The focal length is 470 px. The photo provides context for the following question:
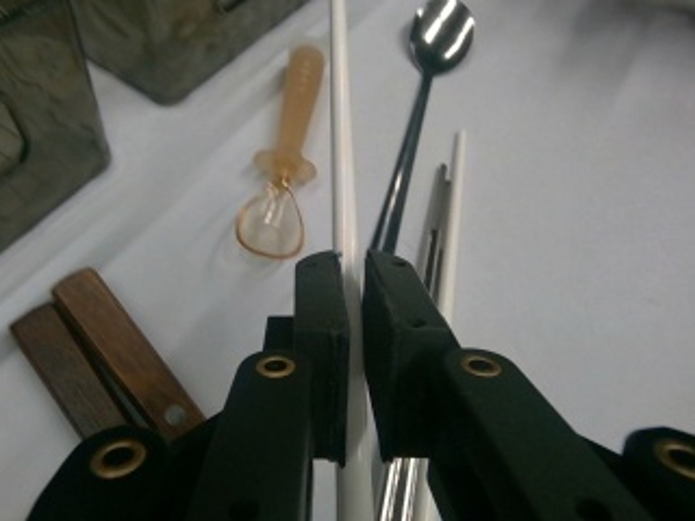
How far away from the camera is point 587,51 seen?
314mm

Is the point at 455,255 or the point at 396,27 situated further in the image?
the point at 396,27

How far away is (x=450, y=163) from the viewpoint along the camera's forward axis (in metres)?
0.238

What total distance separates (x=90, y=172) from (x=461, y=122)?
184 millimetres

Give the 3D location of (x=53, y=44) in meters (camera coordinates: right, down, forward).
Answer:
(-0.089, -0.066, 0.135)

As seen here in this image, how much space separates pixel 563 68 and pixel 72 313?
30.1 cm

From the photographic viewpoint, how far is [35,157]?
0.501 feet

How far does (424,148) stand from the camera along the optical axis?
0.785ft

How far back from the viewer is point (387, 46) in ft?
0.910

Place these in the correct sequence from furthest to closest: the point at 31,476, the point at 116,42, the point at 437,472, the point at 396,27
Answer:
the point at 396,27 → the point at 116,42 → the point at 31,476 → the point at 437,472

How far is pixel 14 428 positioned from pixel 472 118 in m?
0.245

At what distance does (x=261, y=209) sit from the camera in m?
0.194

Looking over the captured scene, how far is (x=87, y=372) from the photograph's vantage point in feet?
0.460

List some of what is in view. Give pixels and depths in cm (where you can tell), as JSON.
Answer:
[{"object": "small amber-handled spoon", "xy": [287, 163], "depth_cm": 20.2}, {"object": "metal spoon", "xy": [437, 44], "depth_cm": 26.6}, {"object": "white chopstick", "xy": [344, 129]}]

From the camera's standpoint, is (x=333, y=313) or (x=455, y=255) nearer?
(x=333, y=313)

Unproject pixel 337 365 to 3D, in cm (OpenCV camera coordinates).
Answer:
(-0.2, 1.6, 7.4)

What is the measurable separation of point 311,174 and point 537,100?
151 mm

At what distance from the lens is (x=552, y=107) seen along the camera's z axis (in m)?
0.277
